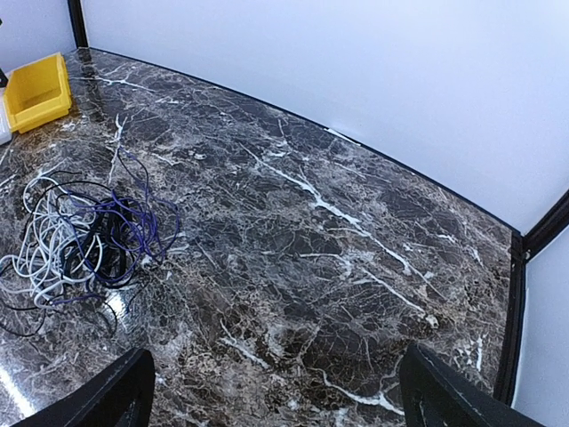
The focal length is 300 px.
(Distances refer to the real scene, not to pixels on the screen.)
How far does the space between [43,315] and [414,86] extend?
53.3 centimetres

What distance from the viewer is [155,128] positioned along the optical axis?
0.428 m

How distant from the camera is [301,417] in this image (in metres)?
0.213

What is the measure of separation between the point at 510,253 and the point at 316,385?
0.338 metres

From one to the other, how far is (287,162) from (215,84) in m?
0.285

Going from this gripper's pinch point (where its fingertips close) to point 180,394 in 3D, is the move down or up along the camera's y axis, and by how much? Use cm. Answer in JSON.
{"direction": "down", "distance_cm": 9.8}

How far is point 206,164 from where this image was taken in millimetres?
388

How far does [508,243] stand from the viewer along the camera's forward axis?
1.177 feet

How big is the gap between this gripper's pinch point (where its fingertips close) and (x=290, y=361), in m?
0.169

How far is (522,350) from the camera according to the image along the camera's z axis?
276 mm

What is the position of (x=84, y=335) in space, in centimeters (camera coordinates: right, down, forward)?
(-17.8, 11.3, 23.1)

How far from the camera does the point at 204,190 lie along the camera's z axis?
35.8 centimetres

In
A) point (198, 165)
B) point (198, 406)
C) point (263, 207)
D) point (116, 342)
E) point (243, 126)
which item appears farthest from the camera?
point (243, 126)

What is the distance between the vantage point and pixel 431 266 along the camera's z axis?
1.056 feet

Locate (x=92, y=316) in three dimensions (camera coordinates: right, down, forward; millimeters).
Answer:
(-176, 97, 244)

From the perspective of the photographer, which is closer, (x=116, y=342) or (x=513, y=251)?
(x=116, y=342)

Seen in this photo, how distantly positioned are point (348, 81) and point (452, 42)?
0.555 ft

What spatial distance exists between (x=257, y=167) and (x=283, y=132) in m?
0.091

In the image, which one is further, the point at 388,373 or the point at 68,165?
the point at 68,165

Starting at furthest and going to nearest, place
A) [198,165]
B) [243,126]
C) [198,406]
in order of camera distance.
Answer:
[243,126] → [198,165] → [198,406]

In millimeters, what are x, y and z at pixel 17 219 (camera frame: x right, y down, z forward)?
(-335, 6, 296)

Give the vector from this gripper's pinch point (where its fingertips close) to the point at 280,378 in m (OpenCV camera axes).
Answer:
(0.003, 0.088, 0.141)

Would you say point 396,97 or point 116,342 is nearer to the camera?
point 116,342

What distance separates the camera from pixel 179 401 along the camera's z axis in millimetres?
210

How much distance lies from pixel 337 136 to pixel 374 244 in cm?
19.7

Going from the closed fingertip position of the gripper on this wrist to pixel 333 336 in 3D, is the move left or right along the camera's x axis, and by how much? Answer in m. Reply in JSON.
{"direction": "right", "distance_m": 0.053}

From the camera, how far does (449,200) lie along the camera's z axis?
396 millimetres
